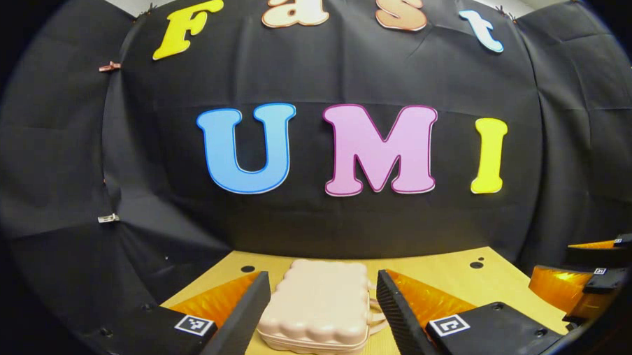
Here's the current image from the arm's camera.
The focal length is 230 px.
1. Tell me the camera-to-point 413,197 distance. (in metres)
0.681
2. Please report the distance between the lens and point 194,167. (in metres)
0.730
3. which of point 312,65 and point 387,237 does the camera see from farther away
point 387,237
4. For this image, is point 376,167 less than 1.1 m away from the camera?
yes
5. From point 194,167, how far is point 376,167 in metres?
0.630
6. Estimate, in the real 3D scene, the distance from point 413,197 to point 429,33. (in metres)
0.660
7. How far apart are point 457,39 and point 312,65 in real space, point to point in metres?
0.557
